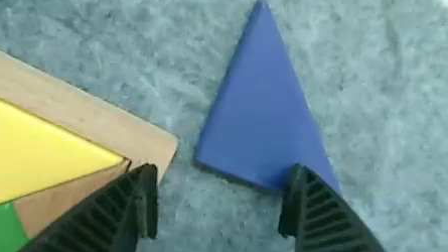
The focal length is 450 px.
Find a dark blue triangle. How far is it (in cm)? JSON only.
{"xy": [260, 130], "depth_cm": 13.0}
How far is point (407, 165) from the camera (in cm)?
13.7
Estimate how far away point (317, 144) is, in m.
0.133
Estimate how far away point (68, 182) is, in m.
0.126
